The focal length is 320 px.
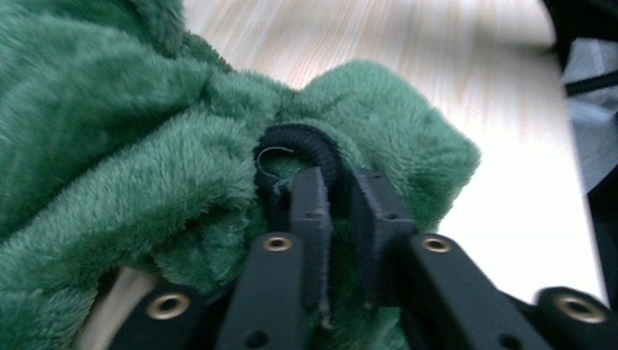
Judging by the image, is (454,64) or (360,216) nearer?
(360,216)

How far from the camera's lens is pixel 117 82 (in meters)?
0.087

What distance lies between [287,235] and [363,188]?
0.029m

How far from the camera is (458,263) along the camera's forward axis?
65 millimetres

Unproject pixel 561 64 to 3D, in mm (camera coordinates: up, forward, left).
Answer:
(77, 219, -176)

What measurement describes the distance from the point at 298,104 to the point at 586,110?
1604 mm

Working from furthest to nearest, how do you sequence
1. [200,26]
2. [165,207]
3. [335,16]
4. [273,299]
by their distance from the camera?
[335,16] > [200,26] > [165,207] > [273,299]

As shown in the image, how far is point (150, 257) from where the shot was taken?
0.094 metres

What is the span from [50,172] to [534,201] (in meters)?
0.199

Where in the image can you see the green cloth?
(124, 146)

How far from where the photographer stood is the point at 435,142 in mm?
104

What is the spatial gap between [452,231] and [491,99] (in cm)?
9.7

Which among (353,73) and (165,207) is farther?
(353,73)

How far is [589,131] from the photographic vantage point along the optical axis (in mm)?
1195

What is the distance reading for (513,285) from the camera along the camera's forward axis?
0.132 m

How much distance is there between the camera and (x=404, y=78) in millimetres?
189

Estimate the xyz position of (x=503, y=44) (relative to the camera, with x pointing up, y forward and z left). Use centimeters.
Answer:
(9.2, 22.0, -13.6)

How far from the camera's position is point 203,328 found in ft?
0.185

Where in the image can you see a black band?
(306, 146)
